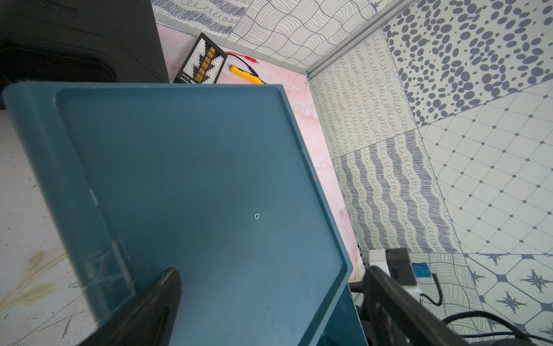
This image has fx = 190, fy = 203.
[request] Checking: how far is the spot at (241, 254) from my camera right now, in inches?
[reply] 5.1
[request] What's nearer the camera in this picture, the spot at (58, 327) or the spot at (123, 35)?
[reply] spot at (58, 327)
[request] How far into the scene is the spot at (166, 332), counting from the camera, in inches?
[reply] 3.3
[request] depth from camera for the spot at (462, 202)
(in inches)
[reply] 21.0
[request] Give me the direct distance from the spot at (241, 254) to the spot at (185, 294). (in inches)
[reply] 1.5
[request] how far is it the spot at (350, 49) to the spot at (166, 332)
(in inches)
[reply] 32.5
[request] Please report the distance between the lens and the spot at (350, 49). (in inches)
[reply] 27.1
[request] Estimate the distance between the camera and the spot at (185, 294). (in inches)
[reply] 4.0
